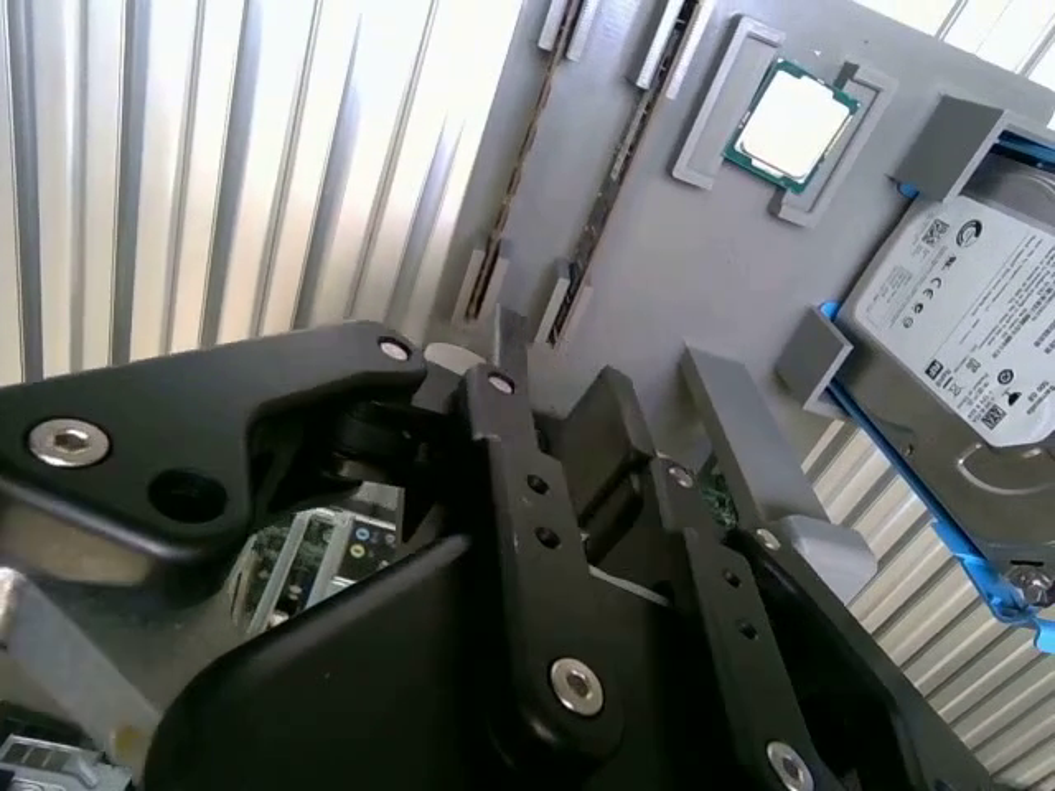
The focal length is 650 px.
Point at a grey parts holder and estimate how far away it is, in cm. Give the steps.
Position in the image: (752, 48)
Edges: (706, 94), (744, 111)
Size in the image = sqrt((744 - 706)^2 + (111 - 94)^2) = 42 px
True size ≈ 1.6 cm
Depth = focal length * true size / size in the image = 650 * 1.6 / 42 = 24.8 cm
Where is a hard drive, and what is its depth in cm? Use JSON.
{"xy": [947, 317], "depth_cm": 22.9}
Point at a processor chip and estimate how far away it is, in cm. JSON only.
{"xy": [797, 116], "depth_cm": 23.9}
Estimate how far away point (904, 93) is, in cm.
24.4
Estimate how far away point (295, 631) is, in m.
0.063
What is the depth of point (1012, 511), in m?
0.190
